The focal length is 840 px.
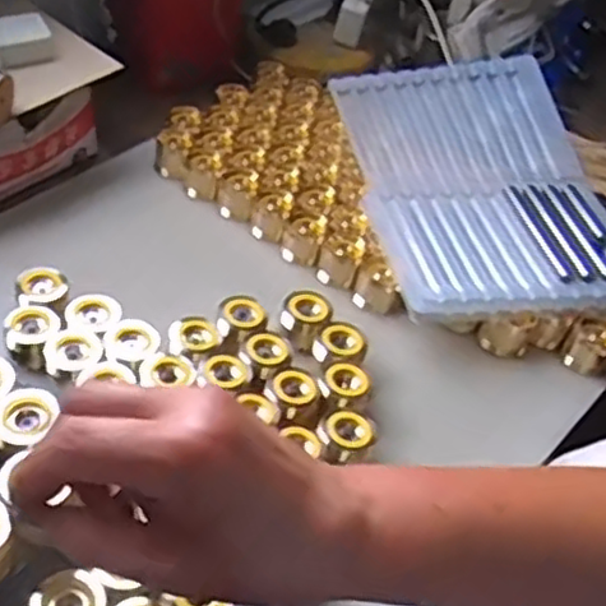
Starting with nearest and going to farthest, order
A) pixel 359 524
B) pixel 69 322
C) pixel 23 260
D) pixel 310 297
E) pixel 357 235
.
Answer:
pixel 359 524 < pixel 69 322 < pixel 310 297 < pixel 357 235 < pixel 23 260

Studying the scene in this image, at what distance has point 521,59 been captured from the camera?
35.81 inches

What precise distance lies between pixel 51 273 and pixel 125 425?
1.344 ft

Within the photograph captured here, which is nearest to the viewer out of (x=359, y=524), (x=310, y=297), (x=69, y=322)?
(x=359, y=524)

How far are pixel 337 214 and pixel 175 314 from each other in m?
0.19

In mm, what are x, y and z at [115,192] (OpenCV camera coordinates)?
(-193, -114, 852)

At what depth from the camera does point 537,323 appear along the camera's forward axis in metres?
0.72

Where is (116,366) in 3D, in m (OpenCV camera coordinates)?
(-0.137, 0.047, 0.602)

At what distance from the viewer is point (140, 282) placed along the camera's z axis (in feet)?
2.78

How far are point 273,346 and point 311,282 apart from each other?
5.24 inches

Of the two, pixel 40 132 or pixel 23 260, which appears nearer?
pixel 40 132

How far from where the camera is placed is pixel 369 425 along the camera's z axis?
603 mm

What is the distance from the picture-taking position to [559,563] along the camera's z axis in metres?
0.33

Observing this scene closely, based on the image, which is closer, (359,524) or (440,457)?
(359,524)

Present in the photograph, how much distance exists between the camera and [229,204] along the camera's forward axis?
0.81 meters

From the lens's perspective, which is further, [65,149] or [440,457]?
[65,149]

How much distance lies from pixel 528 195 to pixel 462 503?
1.779ft

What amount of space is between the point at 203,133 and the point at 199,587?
2.054 ft

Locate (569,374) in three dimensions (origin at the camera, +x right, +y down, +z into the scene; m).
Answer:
(0.220, 0.061, 0.724)

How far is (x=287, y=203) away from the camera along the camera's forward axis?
79.5cm

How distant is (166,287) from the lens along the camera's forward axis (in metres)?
0.84

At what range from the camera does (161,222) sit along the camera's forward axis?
0.84 metres

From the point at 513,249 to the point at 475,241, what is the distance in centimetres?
3.3
